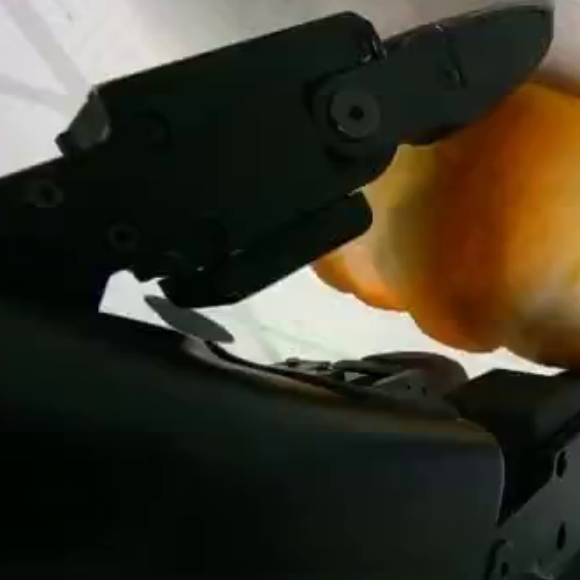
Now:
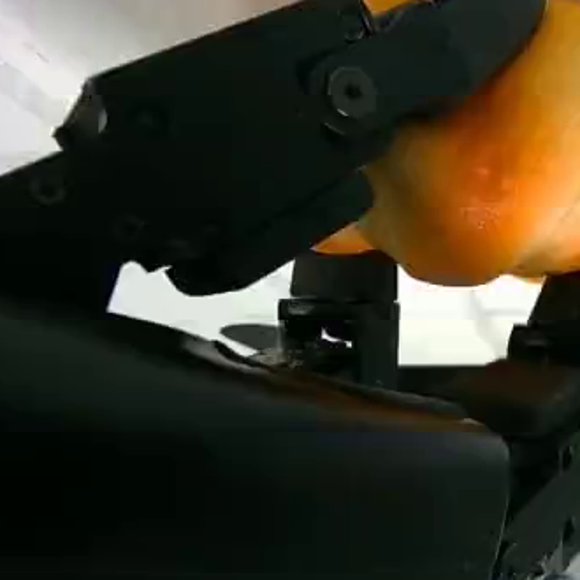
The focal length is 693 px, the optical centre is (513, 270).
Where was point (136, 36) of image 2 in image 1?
[166, 27]
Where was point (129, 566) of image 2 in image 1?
on the gripper
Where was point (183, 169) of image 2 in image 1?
on the gripper
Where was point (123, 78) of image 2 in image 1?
on the gripper
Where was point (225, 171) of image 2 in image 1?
on the gripper
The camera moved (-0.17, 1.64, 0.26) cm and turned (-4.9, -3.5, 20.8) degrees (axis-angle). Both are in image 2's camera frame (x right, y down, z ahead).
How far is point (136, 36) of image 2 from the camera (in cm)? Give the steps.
Match in image 1: (166, 27)
Lens distortion: small
Without the rotation = (166, 27) rotated by (4.9, 3.5, -20.8) degrees = (136, 101)
Parallax in y = 101 - 36 = 65 px
Pixels from centre = 101 - 270 = -169 px
Depth = (focal length * move down - pixels from centre * move ahead) / parallax = (693 * 1.64 - (-169) * 0.26) / 65 = (1136.52 - (-43.94)) / 65 = 1180.46 / 65 = 18.2 cm
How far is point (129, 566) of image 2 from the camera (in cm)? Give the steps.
Match in image 1: it moves with the camera, so can't triangulate
Depth by eye: about 5.2 cm
